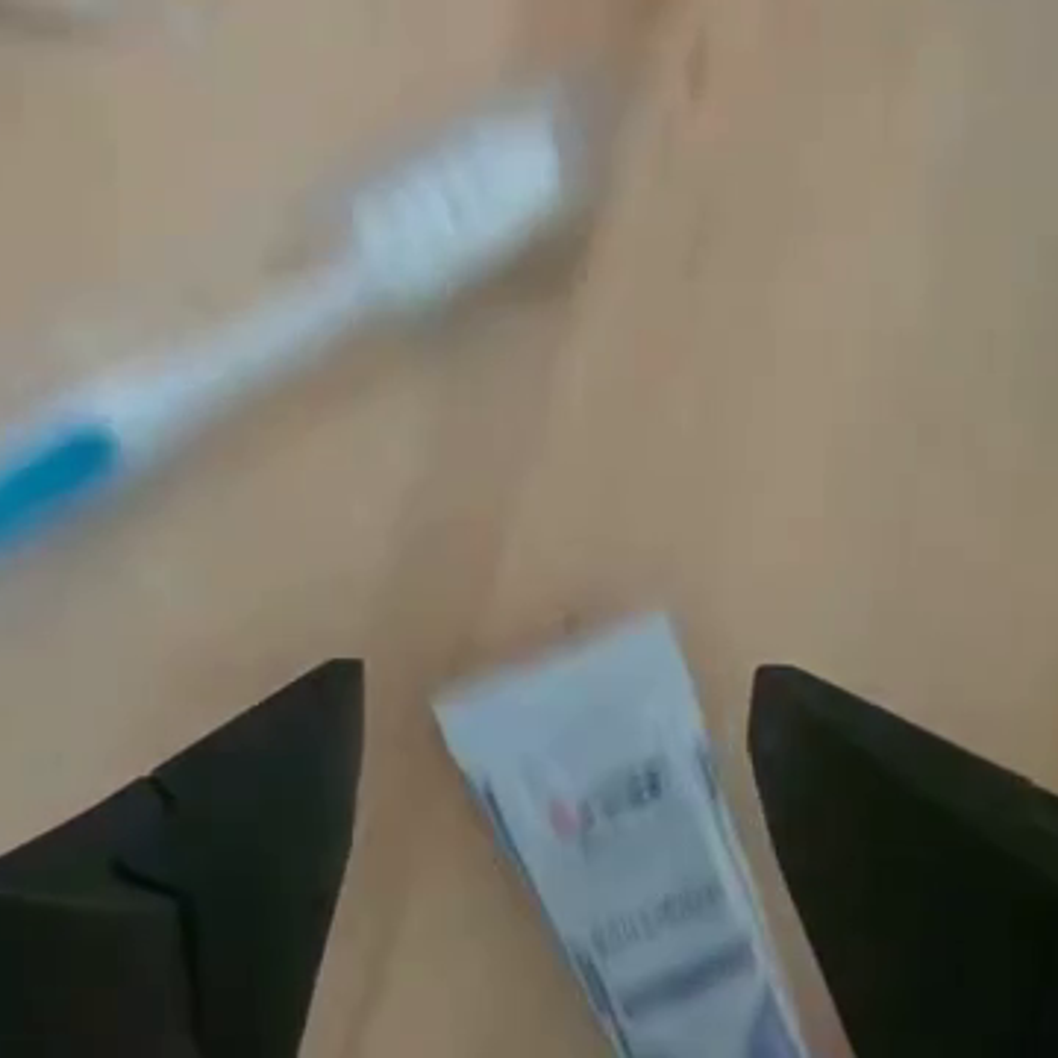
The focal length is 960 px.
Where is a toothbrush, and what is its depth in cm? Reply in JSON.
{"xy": [445, 221], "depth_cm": 13.7}
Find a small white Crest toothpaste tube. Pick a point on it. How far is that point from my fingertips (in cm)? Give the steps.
Where the fingertips would meet: at (578, 696), depth: about 10.9 cm
Small white Crest toothpaste tube: at (574, 736), depth: about 13.5 cm
Ahead = object depth - fingertip depth = 13.5 - 10.9 = 2.6 cm
Right of the fingertips: about 0.2 cm
Down from the fingertips: about 1.0 cm
Distance = sqrt(ahead^2 + right^2 + down^2) = sqrt(2.6^2 + 0.2^2 + 1.0^2) = 2.8 cm
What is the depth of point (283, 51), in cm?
14.5
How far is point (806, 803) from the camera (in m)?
0.09
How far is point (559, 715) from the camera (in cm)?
13.6
